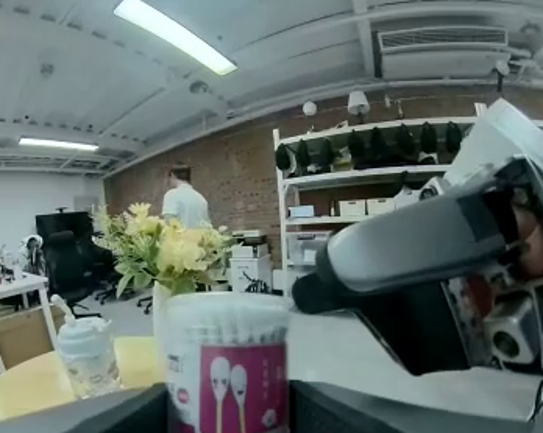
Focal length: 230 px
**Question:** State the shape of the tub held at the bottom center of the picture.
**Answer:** Cylindrical

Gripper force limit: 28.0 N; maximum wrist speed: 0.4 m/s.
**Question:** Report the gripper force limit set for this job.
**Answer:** 28.0 N

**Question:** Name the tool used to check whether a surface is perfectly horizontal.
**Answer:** A spirit level

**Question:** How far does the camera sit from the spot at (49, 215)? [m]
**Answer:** 3.3 meters

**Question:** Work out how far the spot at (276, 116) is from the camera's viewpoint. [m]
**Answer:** 3.2 meters

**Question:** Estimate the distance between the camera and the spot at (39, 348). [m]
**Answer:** 1.1 meters

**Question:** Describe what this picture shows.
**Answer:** A gripper holds a clear tub of cotton swabs in a workshop-like room with a flower arrangement, shelves, a brick wall and a person in the background.

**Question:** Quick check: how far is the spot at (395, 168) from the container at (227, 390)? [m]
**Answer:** 2.4 meters

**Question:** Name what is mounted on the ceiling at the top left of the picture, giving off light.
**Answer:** A fluorescent light fixture

